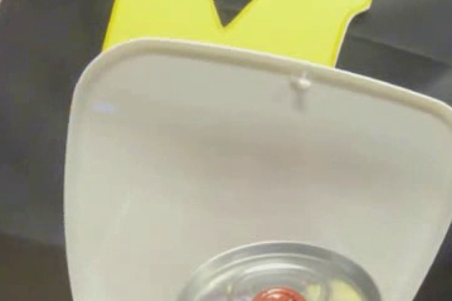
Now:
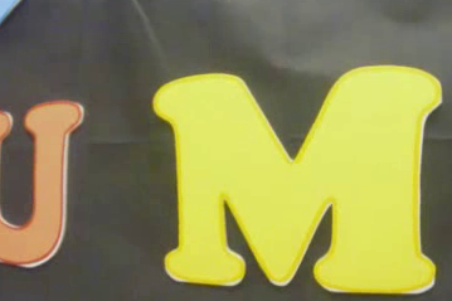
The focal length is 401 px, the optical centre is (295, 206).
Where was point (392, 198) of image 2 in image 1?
hidden
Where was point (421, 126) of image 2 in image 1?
[346, 23]
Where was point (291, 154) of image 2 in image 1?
[223, 21]
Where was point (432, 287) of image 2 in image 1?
hidden
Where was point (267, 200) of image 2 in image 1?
hidden
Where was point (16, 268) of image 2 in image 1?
out of view
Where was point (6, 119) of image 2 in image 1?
out of view
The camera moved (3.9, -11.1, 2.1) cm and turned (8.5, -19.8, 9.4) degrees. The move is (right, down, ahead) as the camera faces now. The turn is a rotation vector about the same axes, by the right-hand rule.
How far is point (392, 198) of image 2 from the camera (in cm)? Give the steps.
Match in image 1: hidden, so can't triangulate
Depth by eye ≈ 44.7 cm
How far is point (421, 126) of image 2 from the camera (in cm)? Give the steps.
Match in image 1: (346, 23)
Lens distortion: too large to triangulate
Depth by eye ≈ 42.8 cm
